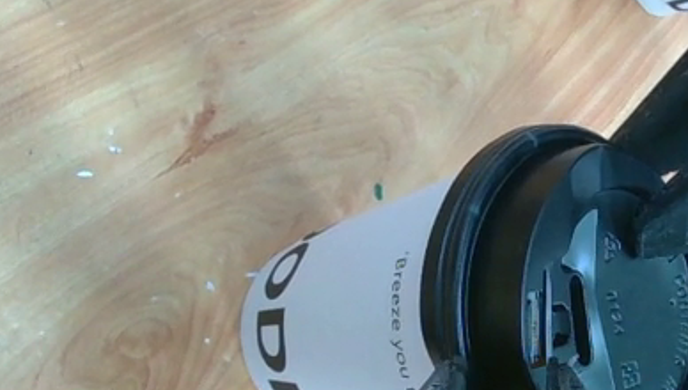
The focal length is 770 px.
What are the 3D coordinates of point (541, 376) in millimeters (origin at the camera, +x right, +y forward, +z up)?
(38, 141, -35)

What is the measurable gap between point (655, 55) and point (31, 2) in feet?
1.029

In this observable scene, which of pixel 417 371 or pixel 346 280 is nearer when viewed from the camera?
pixel 417 371

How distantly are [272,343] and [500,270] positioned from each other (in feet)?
0.310

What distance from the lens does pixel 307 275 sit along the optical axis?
0.693 ft

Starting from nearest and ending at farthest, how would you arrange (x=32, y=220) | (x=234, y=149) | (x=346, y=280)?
(x=346, y=280) < (x=32, y=220) < (x=234, y=149)

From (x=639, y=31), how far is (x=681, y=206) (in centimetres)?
27.8

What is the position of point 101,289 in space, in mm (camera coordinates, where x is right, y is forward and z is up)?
(-63, 222, -26)

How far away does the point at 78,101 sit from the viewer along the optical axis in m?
0.228

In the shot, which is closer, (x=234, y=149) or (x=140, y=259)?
(x=140, y=259)

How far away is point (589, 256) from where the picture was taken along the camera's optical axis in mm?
157

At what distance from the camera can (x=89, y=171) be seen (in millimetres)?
226

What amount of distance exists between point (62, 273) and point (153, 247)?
0.025 meters

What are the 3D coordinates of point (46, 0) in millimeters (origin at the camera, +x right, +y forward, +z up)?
(-75, 229, 50)

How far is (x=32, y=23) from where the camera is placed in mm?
225

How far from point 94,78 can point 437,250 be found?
0.123 metres

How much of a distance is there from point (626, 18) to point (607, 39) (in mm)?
26

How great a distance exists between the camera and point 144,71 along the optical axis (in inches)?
9.45

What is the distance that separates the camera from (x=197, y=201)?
0.794 ft

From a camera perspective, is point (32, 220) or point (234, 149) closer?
point (32, 220)

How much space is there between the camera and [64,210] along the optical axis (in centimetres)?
22.0

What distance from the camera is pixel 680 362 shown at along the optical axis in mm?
172

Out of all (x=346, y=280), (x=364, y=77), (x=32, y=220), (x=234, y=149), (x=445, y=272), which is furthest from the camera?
(x=364, y=77)
